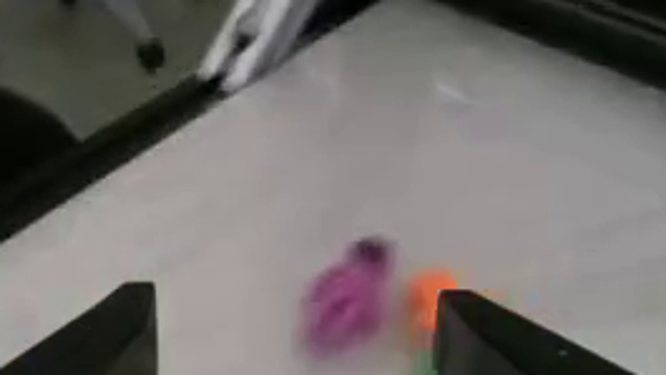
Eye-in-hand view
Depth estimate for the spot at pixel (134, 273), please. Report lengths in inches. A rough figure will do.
9in
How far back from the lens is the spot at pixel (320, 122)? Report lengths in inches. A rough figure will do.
11in
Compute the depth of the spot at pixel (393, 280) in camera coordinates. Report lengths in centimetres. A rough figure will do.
24cm
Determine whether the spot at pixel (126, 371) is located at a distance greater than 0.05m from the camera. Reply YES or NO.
YES
